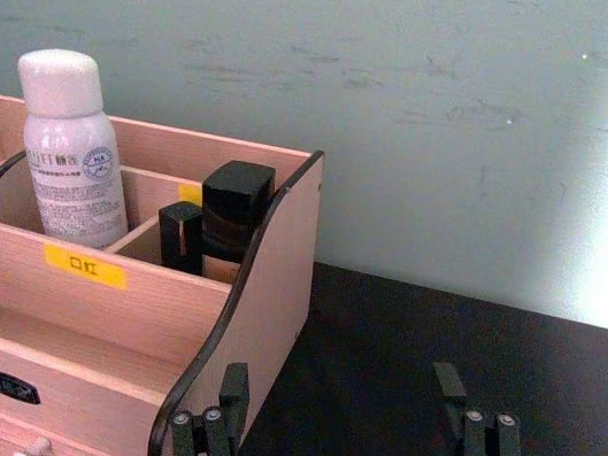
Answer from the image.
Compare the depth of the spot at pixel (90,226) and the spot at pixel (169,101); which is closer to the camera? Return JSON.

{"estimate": "spot at pixel (90,226)"}

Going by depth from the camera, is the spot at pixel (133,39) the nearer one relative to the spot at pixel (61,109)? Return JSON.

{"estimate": false}

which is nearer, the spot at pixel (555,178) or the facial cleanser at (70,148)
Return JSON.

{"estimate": "facial cleanser at (70,148)"}

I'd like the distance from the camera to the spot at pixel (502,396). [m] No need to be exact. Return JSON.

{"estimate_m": 0.30}

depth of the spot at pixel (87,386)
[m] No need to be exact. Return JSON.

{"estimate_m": 0.18}

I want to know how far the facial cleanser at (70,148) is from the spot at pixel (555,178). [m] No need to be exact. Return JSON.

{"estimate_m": 0.33}

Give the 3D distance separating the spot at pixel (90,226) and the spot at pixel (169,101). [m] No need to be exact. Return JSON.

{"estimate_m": 0.20}

